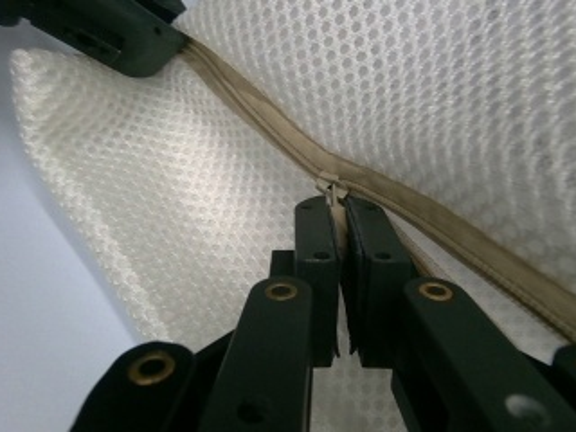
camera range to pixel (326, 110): 11.6 centimetres
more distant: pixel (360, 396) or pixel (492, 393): Pixel (360, 396)
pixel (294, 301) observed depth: 6.8 centimetres
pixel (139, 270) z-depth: 11.1 centimetres
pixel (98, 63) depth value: 13.6 centimetres
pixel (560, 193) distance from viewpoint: 7.0 centimetres
